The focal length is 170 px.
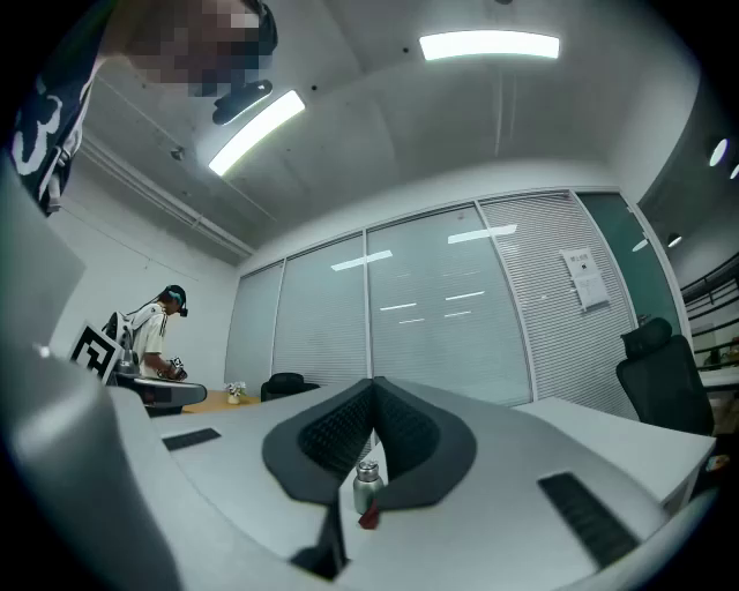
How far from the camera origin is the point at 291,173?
1.991 metres

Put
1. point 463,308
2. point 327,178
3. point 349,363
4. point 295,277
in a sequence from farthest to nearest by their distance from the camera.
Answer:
1. point 327,178
2. point 295,277
3. point 349,363
4. point 463,308

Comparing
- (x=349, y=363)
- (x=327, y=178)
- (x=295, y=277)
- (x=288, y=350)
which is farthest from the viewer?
(x=327, y=178)

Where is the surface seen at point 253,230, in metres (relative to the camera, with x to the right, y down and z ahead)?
(-2.061, -1.084, 2.567)

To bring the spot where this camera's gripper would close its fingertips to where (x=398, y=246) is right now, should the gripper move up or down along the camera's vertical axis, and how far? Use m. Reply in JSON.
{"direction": "up", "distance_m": 0.468}

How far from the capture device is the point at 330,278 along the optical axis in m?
1.672

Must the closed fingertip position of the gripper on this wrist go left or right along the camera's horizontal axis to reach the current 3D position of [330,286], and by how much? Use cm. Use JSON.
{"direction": "left", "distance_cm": 39.9}

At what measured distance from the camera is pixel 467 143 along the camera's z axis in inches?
63.38

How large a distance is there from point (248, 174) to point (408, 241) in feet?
7.844

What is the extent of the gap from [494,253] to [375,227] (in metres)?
1.085

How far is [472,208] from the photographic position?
4.455ft

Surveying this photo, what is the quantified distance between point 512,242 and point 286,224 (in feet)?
8.918

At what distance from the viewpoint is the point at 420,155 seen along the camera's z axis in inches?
70.89

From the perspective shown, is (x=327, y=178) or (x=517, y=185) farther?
(x=327, y=178)

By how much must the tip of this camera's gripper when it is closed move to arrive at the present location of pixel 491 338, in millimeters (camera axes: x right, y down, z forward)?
(770, 242, 887)

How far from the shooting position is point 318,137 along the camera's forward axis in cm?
166.5

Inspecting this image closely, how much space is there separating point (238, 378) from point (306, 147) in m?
2.999

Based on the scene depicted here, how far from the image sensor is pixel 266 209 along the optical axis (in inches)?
93.43

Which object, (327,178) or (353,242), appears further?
(327,178)

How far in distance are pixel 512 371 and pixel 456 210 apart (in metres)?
1.352

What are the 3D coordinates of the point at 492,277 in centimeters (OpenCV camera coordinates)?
(85.2, -11.3, 111.4)

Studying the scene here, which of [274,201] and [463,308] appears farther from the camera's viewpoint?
[274,201]

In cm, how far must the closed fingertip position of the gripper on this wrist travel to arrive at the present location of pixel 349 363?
131.9

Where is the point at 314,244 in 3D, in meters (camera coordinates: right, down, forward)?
(-0.673, -0.563, 1.904)

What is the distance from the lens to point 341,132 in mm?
1644

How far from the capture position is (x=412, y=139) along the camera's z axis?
1739mm

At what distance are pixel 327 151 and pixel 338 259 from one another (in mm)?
1472
